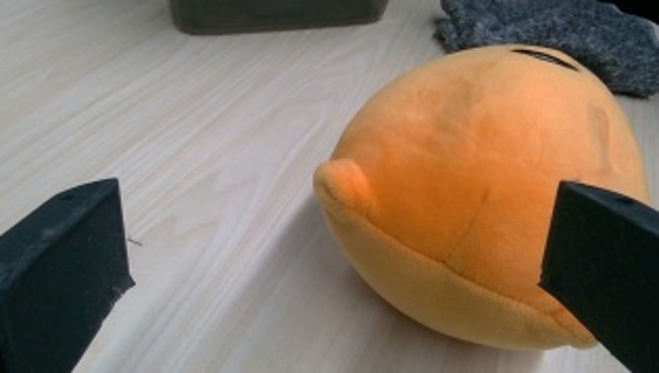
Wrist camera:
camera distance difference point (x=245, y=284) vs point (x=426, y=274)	60 millimetres
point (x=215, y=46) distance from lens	363 millimetres
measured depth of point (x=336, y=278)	226 millimetres
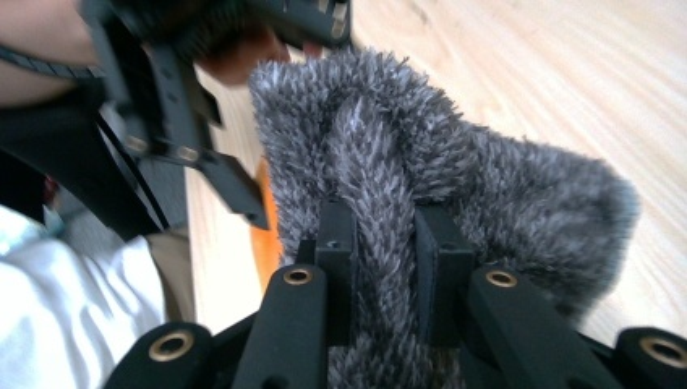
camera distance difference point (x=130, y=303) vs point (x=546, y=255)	227 millimetres
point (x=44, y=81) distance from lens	301 millimetres
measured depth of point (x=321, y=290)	63 millimetres
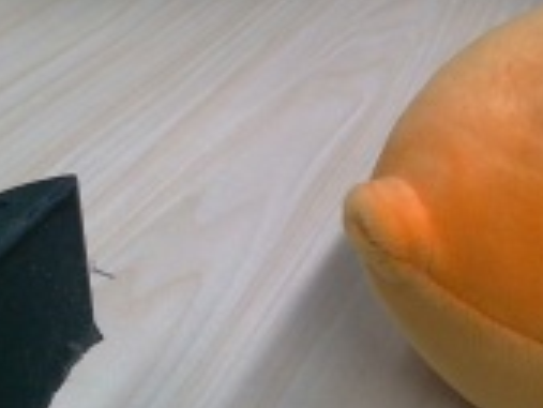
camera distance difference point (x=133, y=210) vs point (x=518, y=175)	118 millimetres
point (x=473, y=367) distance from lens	157 millimetres
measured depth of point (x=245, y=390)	213 millimetres
